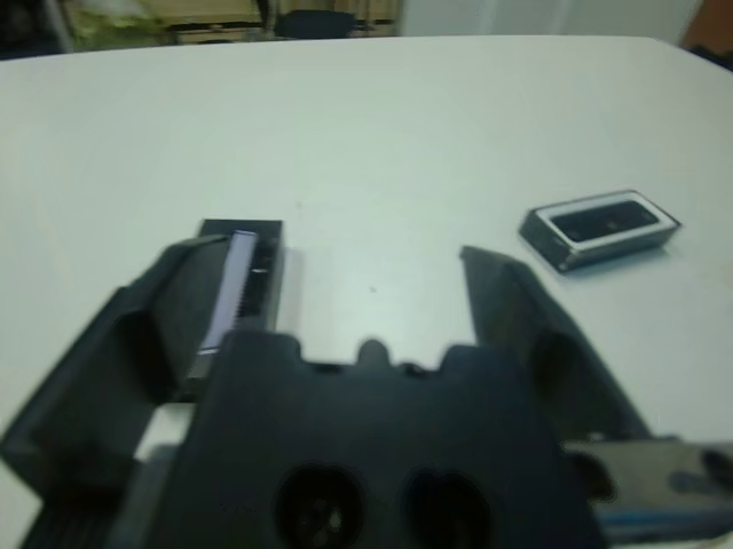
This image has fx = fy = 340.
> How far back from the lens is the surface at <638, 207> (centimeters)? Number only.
25.3
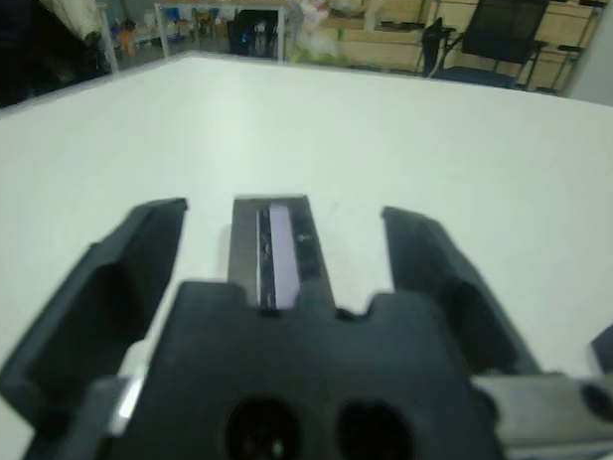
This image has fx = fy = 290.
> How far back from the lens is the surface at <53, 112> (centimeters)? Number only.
38.0
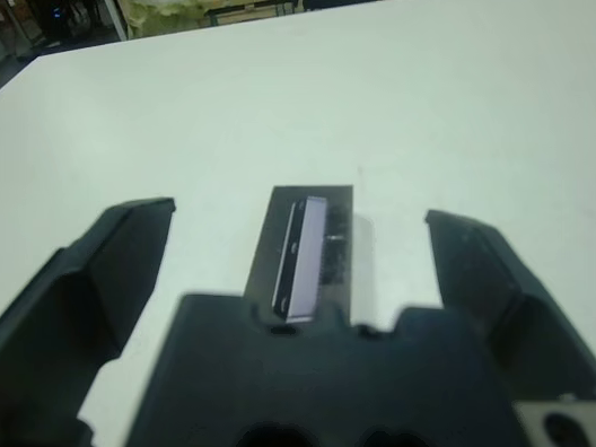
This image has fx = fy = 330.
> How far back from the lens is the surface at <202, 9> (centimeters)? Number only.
215.3
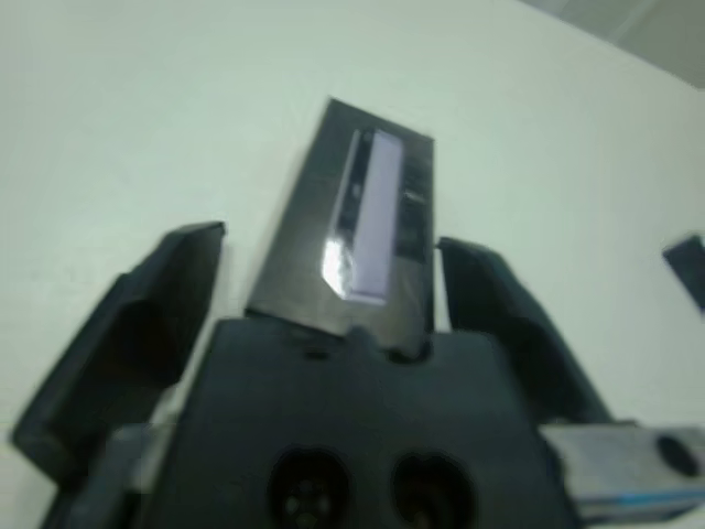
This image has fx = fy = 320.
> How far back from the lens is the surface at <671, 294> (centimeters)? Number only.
18.0
